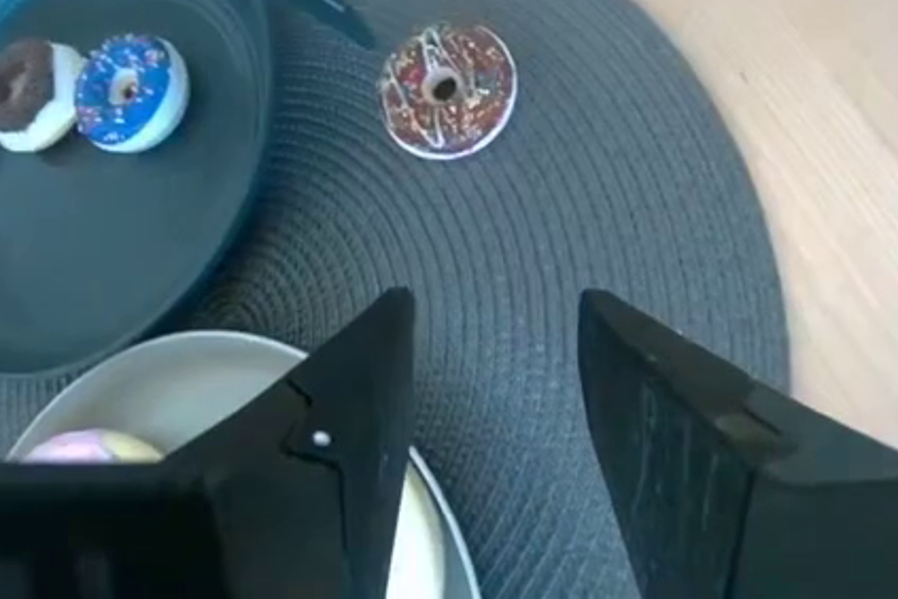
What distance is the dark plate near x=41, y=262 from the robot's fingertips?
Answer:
about 25.4 cm
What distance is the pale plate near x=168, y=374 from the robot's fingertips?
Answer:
about 17.8 cm
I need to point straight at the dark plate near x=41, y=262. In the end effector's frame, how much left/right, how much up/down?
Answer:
18.0 cm left; 6.4 cm down
